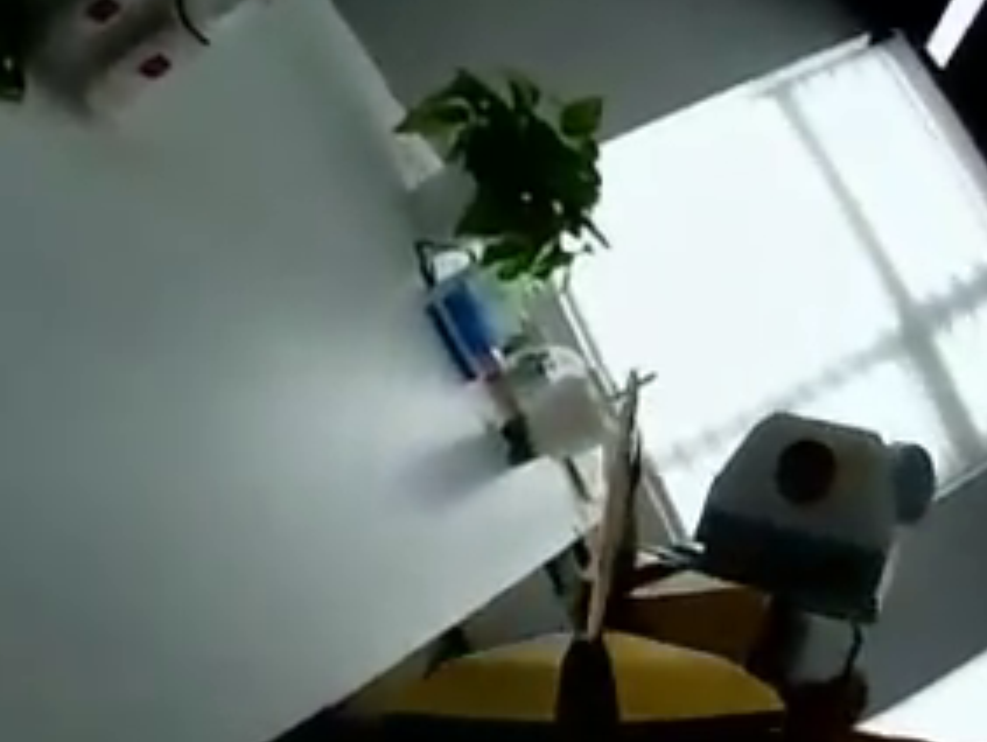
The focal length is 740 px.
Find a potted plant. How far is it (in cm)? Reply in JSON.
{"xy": [519, 183], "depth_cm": 121.1}
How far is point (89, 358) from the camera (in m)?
0.26
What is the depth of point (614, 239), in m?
2.69
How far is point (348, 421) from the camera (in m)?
0.53
